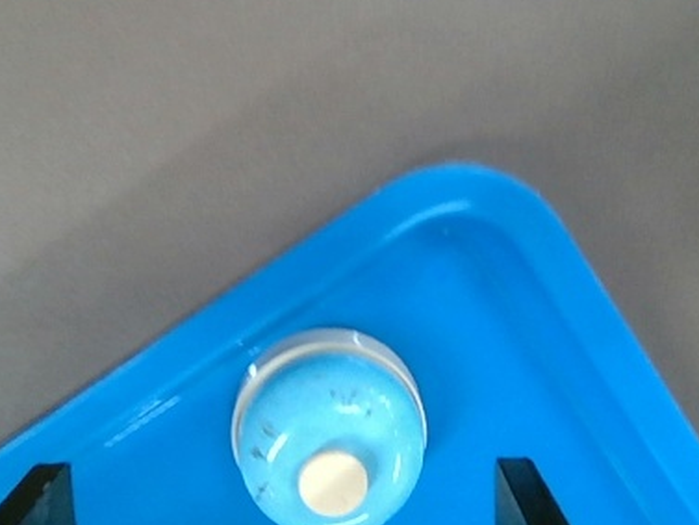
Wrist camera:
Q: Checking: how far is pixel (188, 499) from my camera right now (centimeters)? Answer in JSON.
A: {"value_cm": 25.5}
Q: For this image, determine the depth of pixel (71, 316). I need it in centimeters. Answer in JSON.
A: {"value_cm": 24.0}
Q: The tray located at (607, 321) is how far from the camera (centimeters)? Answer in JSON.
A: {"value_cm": 21.5}
